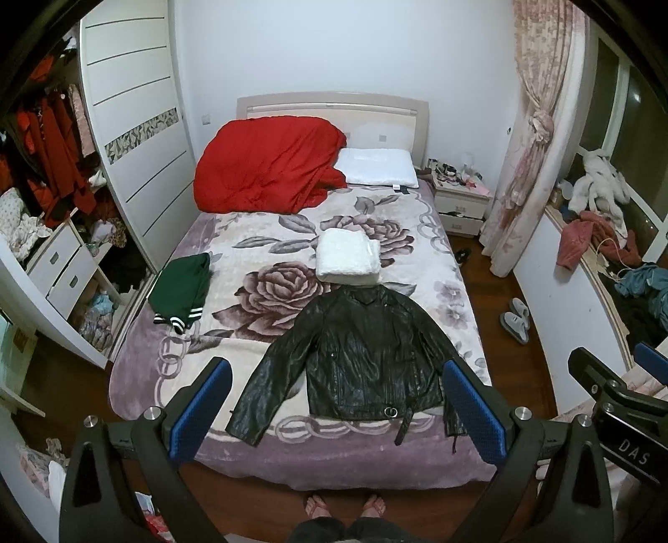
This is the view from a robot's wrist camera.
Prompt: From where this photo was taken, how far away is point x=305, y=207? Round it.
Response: 146 centimeters

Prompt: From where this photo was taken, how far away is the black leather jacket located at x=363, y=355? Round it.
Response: 87 centimeters

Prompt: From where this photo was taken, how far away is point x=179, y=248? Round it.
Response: 124 centimeters

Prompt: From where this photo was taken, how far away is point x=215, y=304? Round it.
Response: 101 centimeters

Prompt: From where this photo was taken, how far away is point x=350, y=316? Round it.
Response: 97 centimeters

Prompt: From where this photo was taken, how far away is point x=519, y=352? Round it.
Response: 137 centimeters

